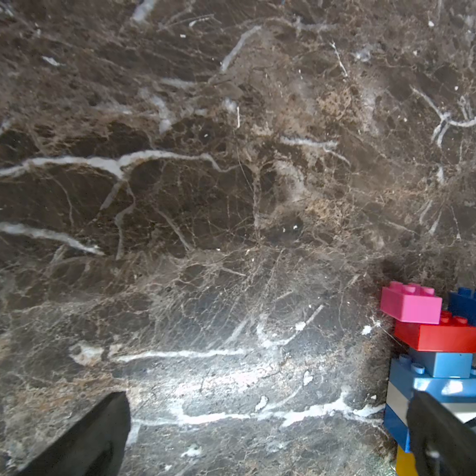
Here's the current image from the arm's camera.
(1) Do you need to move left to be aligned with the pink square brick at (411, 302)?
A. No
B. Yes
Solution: A
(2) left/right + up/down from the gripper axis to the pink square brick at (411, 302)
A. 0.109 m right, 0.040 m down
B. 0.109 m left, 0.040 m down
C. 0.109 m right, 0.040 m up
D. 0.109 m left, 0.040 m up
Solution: A
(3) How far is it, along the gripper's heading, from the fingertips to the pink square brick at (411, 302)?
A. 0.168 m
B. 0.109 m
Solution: B
